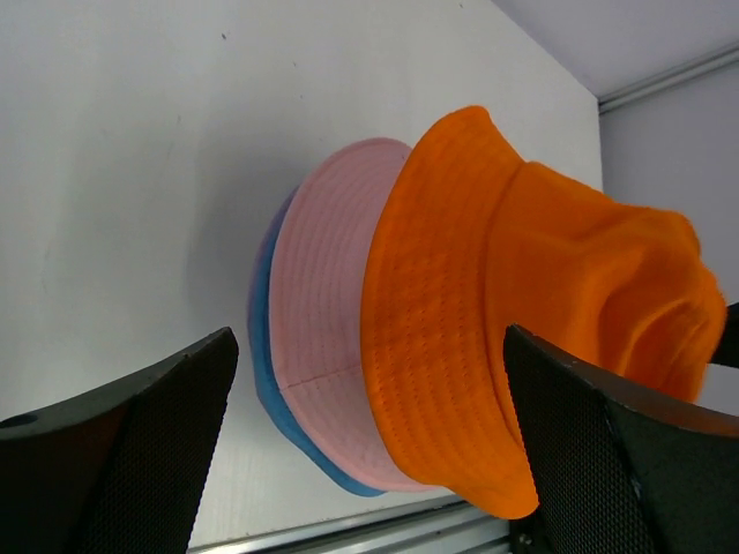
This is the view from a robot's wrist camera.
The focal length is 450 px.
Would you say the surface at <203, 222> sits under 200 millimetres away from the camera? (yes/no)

No

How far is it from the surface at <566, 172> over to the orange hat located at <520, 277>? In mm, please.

678 millimetres

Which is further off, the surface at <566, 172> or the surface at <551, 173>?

The surface at <566, 172>

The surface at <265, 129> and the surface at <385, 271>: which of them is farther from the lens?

The surface at <265, 129>

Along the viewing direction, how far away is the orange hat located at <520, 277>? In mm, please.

191 millimetres

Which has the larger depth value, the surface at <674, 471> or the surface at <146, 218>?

The surface at <146, 218>

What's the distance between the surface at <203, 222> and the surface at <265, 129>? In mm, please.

106 millimetres

